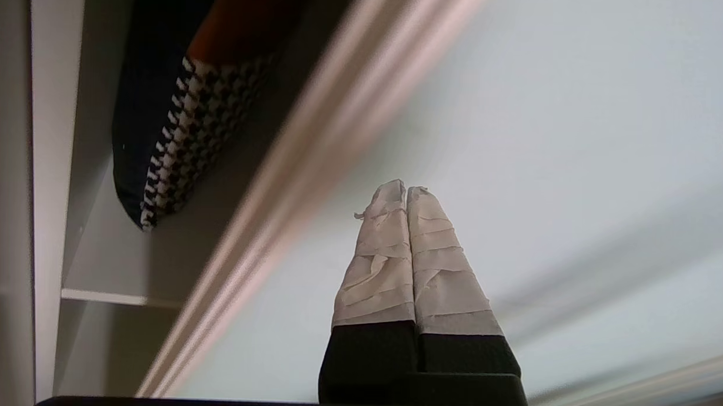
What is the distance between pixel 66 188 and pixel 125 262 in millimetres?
155

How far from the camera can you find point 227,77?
34.5 cm

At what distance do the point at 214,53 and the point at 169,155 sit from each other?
0.414 ft

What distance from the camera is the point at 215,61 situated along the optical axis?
1.080 ft

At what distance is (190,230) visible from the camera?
476 millimetres

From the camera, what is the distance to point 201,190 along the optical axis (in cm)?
51.8

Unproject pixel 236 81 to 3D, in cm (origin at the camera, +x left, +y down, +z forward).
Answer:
(11.4, -11.1, 35.4)

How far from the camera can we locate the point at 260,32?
0.332m

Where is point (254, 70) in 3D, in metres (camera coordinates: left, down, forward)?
(0.099, -0.123, 0.359)

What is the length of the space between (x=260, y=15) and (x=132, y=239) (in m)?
0.286

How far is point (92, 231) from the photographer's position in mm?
411

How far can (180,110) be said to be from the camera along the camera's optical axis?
359mm

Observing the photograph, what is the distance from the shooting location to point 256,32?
12.97 inches

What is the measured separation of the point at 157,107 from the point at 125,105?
0.127ft

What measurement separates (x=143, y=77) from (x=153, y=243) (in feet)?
0.620

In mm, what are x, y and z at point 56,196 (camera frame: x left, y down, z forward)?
(225, -5, 285)

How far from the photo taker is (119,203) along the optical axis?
0.444 meters
